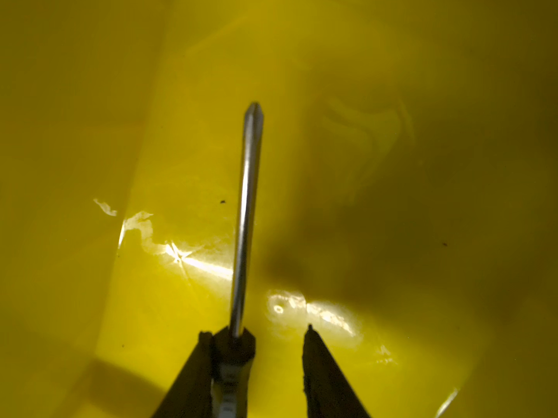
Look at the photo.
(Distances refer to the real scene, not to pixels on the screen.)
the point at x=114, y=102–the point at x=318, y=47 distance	2.9 inches
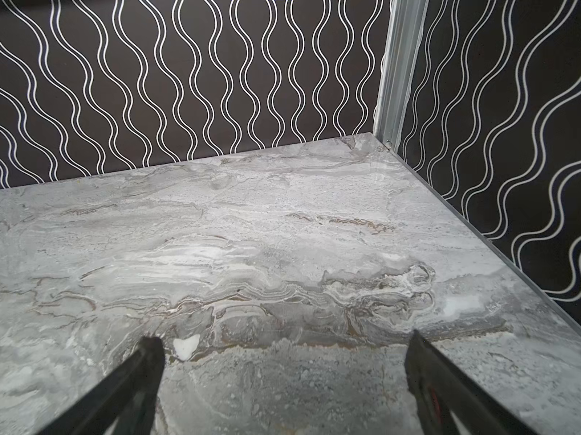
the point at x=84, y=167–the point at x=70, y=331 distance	13.5 inches
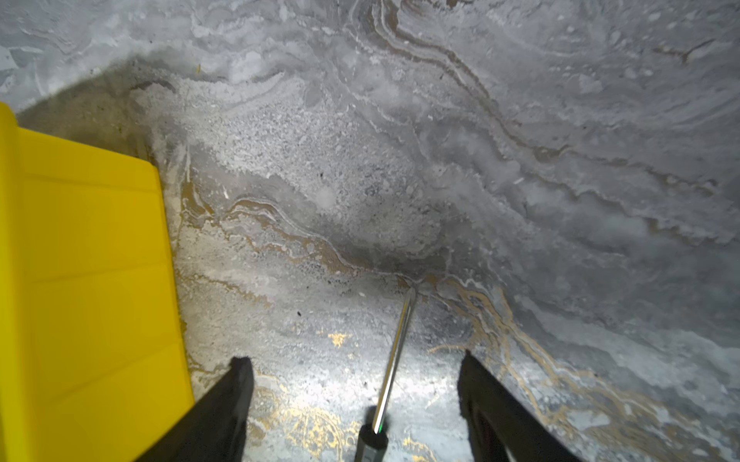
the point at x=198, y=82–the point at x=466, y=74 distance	6.6 inches
